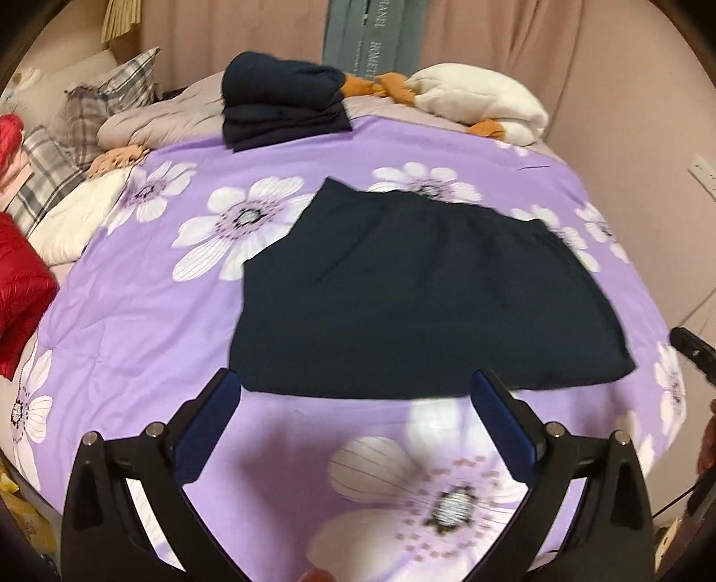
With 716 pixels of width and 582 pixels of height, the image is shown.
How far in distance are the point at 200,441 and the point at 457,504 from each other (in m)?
0.218

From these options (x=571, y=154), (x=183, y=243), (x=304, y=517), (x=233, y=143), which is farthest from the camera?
(x=571, y=154)

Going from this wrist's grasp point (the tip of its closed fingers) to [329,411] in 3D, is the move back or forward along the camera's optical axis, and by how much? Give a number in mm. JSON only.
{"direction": "forward", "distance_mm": 93}

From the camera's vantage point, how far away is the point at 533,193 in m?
0.572

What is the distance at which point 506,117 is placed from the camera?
613 mm

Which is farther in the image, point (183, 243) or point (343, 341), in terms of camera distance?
point (183, 243)

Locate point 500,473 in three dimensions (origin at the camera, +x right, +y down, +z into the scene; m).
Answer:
(0.135, 0.170, 0.193)

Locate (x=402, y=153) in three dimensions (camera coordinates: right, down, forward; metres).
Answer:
(0.102, -0.324, 0.573)

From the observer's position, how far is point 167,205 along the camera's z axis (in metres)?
0.387

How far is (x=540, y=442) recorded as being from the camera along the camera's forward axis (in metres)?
0.059

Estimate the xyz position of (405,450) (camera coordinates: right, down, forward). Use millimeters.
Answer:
(40, 134, 208)

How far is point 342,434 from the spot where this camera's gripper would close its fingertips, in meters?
0.118

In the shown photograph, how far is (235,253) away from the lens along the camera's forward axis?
1.091ft

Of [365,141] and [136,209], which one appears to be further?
[365,141]

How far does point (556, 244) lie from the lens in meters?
0.394

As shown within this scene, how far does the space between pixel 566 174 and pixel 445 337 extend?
0.792 meters

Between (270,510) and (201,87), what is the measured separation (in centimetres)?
124.7

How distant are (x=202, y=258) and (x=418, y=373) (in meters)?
0.298

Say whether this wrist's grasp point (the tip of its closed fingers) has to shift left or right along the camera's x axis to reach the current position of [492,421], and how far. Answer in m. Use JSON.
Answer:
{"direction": "right", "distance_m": 0.051}

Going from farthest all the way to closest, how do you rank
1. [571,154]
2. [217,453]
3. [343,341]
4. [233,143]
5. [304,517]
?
[571,154] → [233,143] → [343,341] → [217,453] → [304,517]

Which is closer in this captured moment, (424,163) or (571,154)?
(424,163)

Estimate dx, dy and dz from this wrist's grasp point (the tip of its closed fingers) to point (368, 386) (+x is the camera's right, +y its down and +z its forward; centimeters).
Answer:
(0.9, 4.6, 10.2)

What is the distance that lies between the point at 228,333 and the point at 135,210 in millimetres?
361

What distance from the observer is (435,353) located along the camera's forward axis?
0.848ft

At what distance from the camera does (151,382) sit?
208 millimetres

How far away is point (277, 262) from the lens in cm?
31.0

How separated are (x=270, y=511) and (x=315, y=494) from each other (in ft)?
0.135
